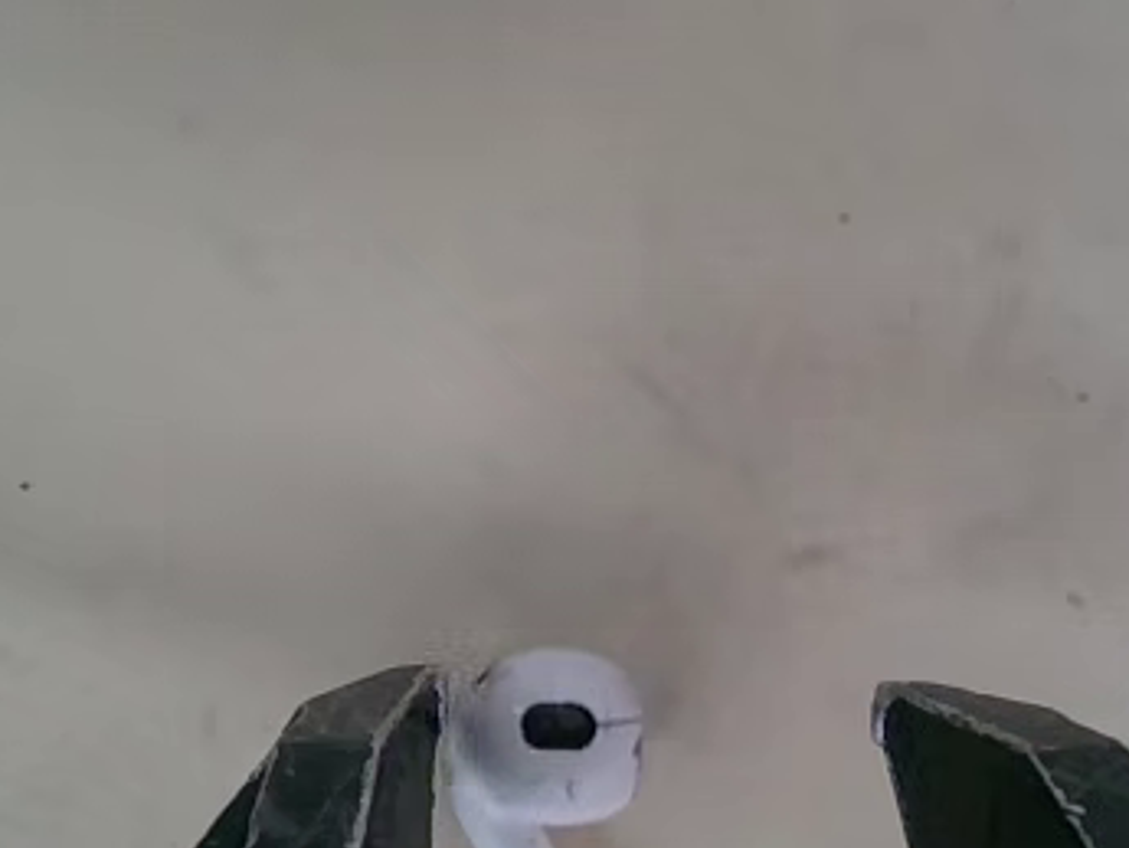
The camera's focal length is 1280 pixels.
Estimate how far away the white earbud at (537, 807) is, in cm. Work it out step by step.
Actual span: about 1.5 cm
Endpoints: (456, 807), (623, 807)
Span in pixels = 623 - 456 = 167 px
Depth = focal length * actual span / span in pixels = 1280 * 1.5 / 167 = 11.5 cm
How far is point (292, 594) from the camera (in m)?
0.111
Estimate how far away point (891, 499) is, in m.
0.111
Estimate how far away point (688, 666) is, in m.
0.114
